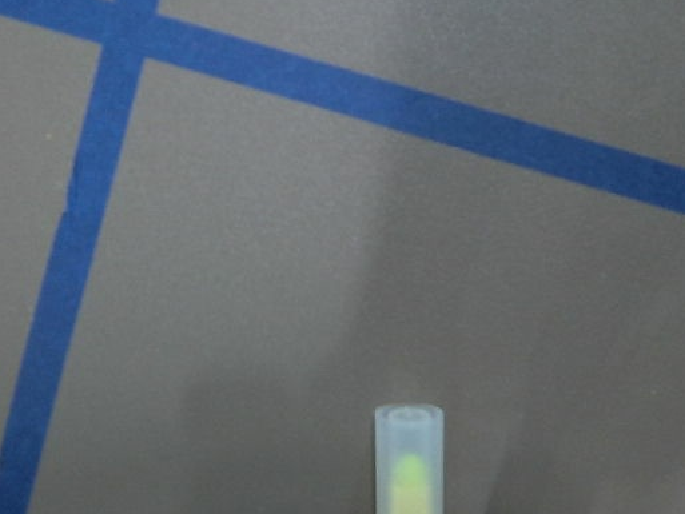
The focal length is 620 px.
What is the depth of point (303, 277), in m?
0.147
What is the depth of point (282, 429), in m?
0.150
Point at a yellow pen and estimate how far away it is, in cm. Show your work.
Location: (407, 430)
Endpoints: (375, 497), (442, 497)
Span in pixels = 442 - 375 = 67 px
True span ≈ 1.5 cm
Depth = focal length × true span / span in pixels = 620 × 1.5 / 67 = 13.9 cm
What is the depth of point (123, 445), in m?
0.151
